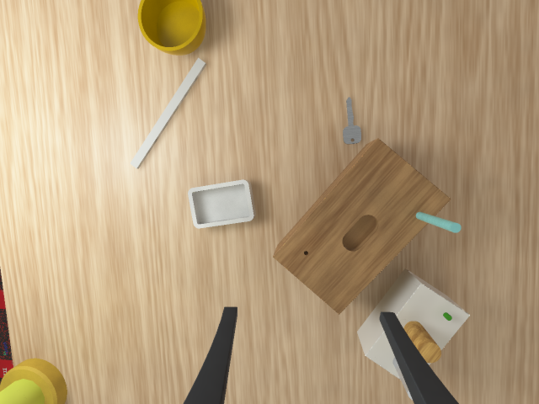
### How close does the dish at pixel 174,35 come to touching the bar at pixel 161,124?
0.4 inches.

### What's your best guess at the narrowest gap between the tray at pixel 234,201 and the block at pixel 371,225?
1.7 inches.

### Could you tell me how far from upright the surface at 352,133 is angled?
90°.

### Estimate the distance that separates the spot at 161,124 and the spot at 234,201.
5.2 inches.

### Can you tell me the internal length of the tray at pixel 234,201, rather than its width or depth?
2.6 inches.

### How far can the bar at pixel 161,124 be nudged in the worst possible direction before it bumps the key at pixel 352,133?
6.8 inches.

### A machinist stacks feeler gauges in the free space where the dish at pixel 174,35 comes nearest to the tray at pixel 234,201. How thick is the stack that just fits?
6.1 inches.

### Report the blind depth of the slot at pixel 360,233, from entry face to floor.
0.4 inches.

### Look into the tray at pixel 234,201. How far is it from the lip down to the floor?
0.4 inches.

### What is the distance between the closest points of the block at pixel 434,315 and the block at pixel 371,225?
1.6 inches.

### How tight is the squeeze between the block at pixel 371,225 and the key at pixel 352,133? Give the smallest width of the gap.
0.3 inches.

